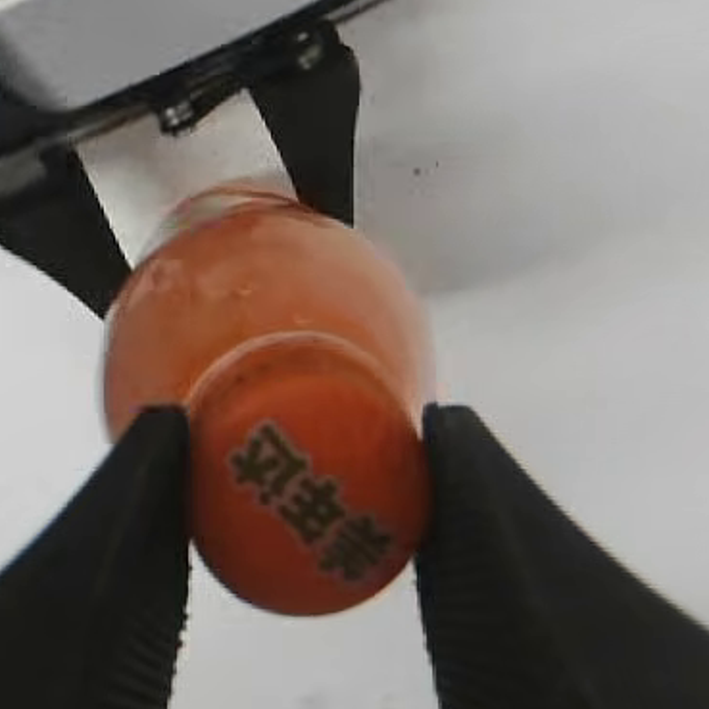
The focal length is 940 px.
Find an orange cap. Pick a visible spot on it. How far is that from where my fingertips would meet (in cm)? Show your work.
Where the fingertips would meet: pixel (308, 483), depth ≈ 12.1 cm
Orange cap: pixel (310, 492), depth ≈ 10.8 cm
Forward = object depth - fingertip depth = 10.8 - 12.1 = -1.3 cm
Right of the fingertips ≈ 0.0 cm
Down from the fingertips ≈ -0.2 cm
Total distance = √(forward² + right² + down²) = √((-1.3)² + 0.0² + (-0.2)²) = 1.3 cm
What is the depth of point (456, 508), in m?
0.10
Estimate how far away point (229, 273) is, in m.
0.15
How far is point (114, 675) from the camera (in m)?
0.08
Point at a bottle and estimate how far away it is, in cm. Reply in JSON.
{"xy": [298, 444], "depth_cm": 10.7}
